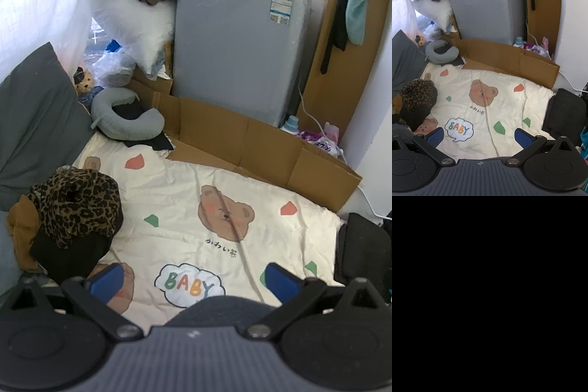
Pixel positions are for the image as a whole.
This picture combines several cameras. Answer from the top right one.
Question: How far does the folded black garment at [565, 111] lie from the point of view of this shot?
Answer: Roughly 52.0cm from the viewpoint.

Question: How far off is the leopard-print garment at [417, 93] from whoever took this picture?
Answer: Roughly 57.3cm.

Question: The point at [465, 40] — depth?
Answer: 79.3cm, roughly.

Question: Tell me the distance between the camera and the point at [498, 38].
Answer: Looks like 70.6cm.

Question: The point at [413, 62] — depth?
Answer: The camera is 73.8cm from the point at [413, 62].

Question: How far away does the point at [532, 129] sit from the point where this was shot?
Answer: That's 52.8cm.

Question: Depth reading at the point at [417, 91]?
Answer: Depth: 57.6cm.

